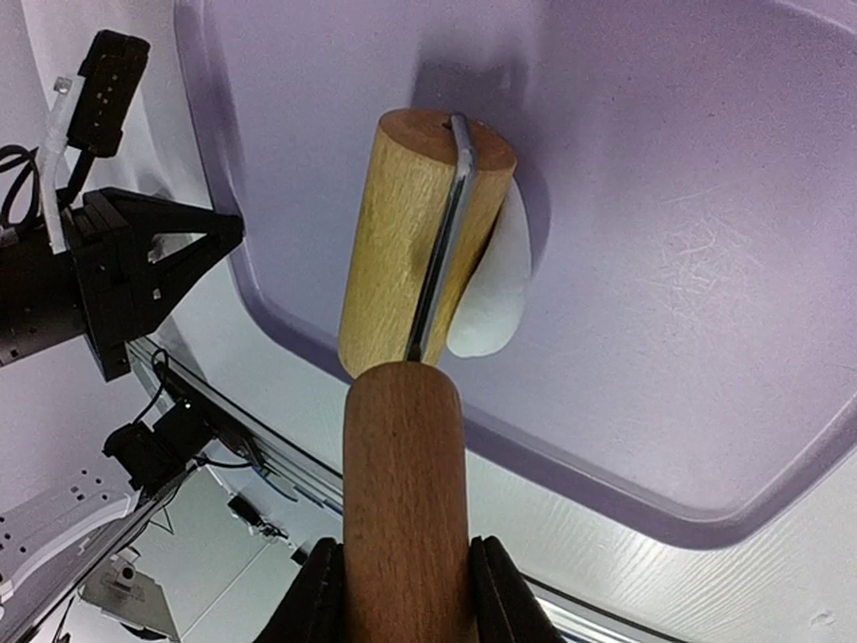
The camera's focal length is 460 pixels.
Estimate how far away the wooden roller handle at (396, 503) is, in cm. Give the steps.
Real size: about 2.3 cm
Edge pixels: (344, 506), (465, 500)
Size in pixels = sqrt((465 - 344)^2 + (506 - 500)^2) = 121 px
Depth = focal length * real size / size in pixels = 460 * 2.3 / 121 = 8.7 cm
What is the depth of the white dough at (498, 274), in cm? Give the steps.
Real size: about 1.5 cm
Edge pixels: (478, 265), (526, 286)
Size in pixels = sqrt((526 - 478)^2 + (286 - 265)^2) = 52 px
Depth = focal length * real size / size in pixels = 460 * 1.5 / 52 = 13.3 cm
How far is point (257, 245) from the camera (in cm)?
21.3
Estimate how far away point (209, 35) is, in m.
0.139
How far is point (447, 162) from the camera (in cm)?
10.3
